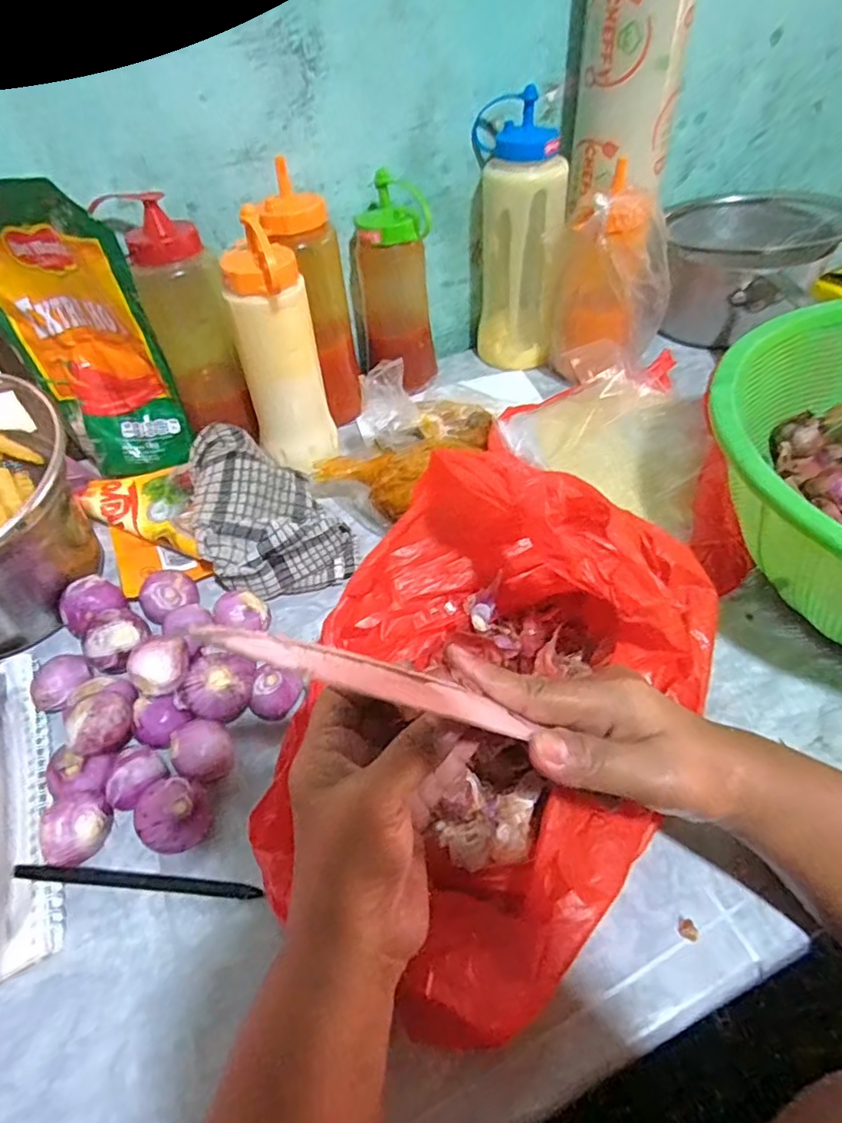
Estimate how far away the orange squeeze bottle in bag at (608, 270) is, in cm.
61.7
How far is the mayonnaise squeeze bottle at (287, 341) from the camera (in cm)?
52.8
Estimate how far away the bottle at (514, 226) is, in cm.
63.9
